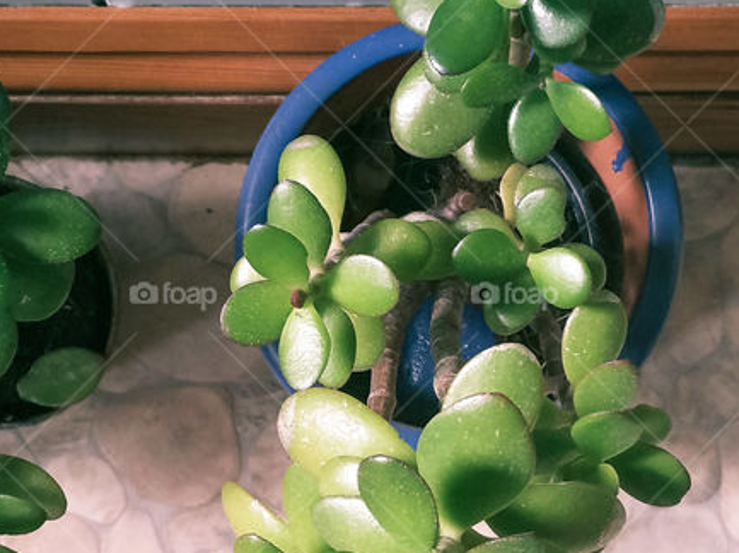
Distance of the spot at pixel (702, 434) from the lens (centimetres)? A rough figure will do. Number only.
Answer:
90
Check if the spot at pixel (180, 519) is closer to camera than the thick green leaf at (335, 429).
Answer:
no
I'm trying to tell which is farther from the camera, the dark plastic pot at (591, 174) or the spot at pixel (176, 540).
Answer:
spot at pixel (176, 540)
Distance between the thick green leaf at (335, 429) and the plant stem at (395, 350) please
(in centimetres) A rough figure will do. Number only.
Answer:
10
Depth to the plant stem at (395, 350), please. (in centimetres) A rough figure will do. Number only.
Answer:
69
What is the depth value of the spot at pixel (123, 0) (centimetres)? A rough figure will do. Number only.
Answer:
84
